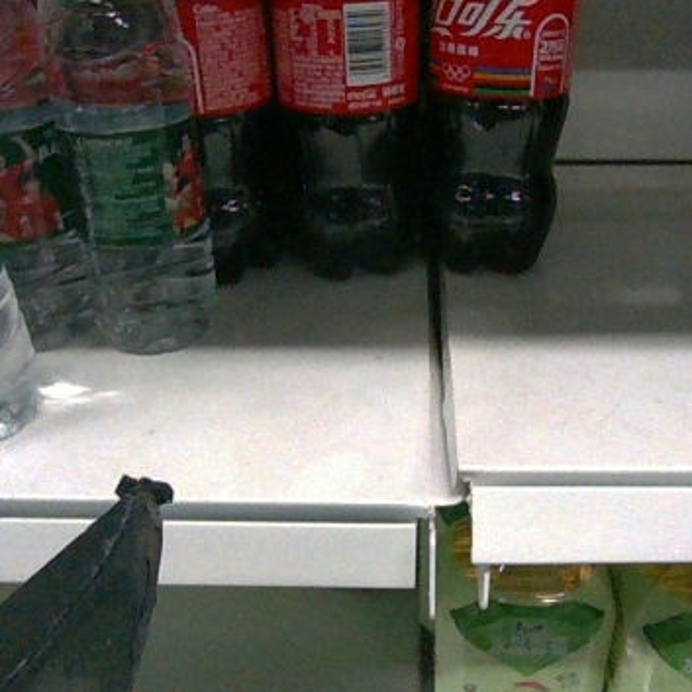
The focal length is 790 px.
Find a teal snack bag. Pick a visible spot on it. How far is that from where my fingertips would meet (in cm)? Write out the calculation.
Where the fingertips would meet: at (474, 503), depth ≈ 10.1 cm
Teal snack bag: at (520, 663), depth ≈ 41.7 cm
Forward = object depth - fingertip depth = 41.7 - 10.1 = 31.6 cm
Right of the fingertips ≈ 5.3 cm
Down from the fingertips ≈ 15.8 cm
Straight-line distance = sqrt(forward^2 + right^2 + down^2) = sqrt(31.6^2 + 5.3^2 + 15.8^2) = 35.7 cm
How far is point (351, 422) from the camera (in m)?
0.360
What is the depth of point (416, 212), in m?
0.468
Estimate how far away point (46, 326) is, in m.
0.401
